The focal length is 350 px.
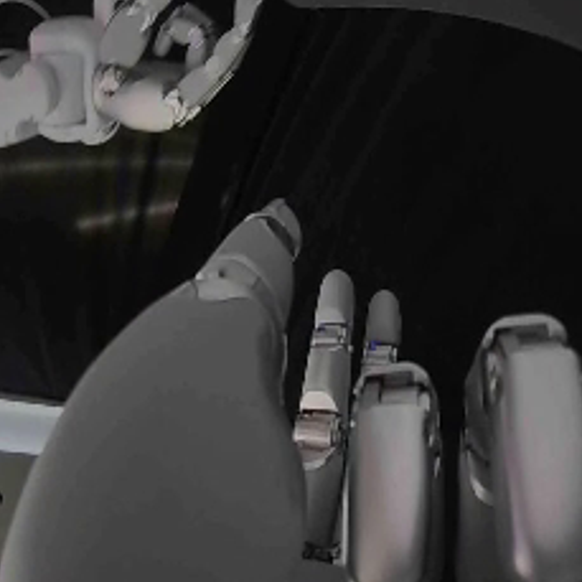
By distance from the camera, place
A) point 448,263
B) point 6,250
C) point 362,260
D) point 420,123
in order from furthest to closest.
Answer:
point 6,250 → point 362,260 → point 420,123 → point 448,263

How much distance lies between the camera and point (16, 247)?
0.940m

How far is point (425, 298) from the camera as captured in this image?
0.628m

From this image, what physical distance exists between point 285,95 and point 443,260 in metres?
0.837

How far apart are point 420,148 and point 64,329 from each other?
1.325 m

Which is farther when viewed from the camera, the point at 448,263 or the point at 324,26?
the point at 324,26

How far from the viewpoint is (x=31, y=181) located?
2.902ft

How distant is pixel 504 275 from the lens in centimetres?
49.1

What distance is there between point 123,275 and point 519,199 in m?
1.292

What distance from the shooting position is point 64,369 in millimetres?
1292

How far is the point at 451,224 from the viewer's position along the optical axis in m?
0.600

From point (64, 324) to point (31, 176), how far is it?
51.1cm

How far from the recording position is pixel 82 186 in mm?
990

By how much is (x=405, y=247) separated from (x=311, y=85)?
62.0 centimetres

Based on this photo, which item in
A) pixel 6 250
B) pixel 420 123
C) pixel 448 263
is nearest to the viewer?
pixel 448 263

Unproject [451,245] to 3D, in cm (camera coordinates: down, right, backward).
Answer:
(-7.3, 29.2, -59.5)

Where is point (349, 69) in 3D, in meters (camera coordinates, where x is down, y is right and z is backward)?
(-0.503, 0.169, -0.909)

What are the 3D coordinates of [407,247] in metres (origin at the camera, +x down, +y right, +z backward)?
(-0.074, 0.236, -0.678)

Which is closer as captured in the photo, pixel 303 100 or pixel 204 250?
pixel 303 100

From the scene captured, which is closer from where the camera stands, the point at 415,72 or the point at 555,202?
the point at 555,202

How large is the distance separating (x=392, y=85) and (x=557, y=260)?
52.0 centimetres

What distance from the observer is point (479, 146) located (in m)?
0.544

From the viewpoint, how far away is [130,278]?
1.299m
